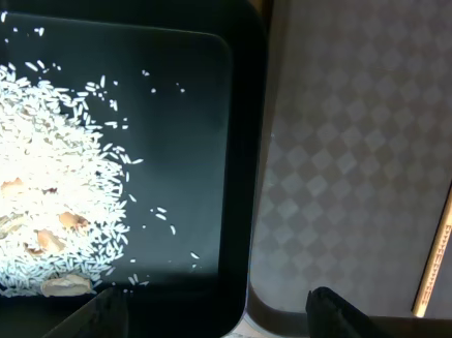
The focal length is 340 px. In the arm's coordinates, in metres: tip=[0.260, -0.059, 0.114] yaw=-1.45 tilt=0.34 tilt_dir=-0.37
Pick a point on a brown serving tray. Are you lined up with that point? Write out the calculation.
Brown serving tray: at (379, 61)
Where the gripper would land: (181, 210)
Gap right in the picture ≈ 0.128 m
Gap up in the picture ≈ 0.095 m
Picture right, in the arm's axes = (cos(yaw), sin(yaw)) = (cos(-1.45), sin(-1.45)) = (0.121, -0.993)
Picture up, in the arm's axes = (-sin(yaw), cos(yaw)) = (0.993, 0.121)
Move = gap right × picture right + gap up × picture up = 0.128 × (0.121, -0.993) + 0.095 × (0.993, 0.121) = (0.110, -0.116) m
Goal = tip + move = (0.260, -0.059) + (0.110, -0.116) = (0.370, -0.175) m
Distance to move = √(0.110² + (-0.116)²) = 0.160 m
Lined up (within 0.02 m)? 0.160 ≥ 0.02, so no
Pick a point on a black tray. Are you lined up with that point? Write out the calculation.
Black tray: at (192, 41)
Where the gripper would land: (181, 210)
Gap right in the picture ≈ 0.007 m
Gap up in the picture ≈ 0.101 m
Picture right, in the arm's axes = (cos(yaw), sin(yaw)) = (cos(-1.45), sin(-1.45)) = (0.121, -0.993)
Picture up, in the arm's axes = (-sin(yaw), cos(yaw)) = (0.993, 0.121)
Move = gap right × picture right + gap up × picture up = 0.007 × (0.121, -0.993) + 0.101 × (0.993, 0.121) = (0.101, 0.005) m
Goal = tip + move = (0.260, -0.059) + (0.101, 0.005) = (0.361, -0.054) m
Distance to move = √(0.101² + 0.005²) = 0.101 m
Lined up (within 0.02 m)? 0.101 ≥ 0.02, so no
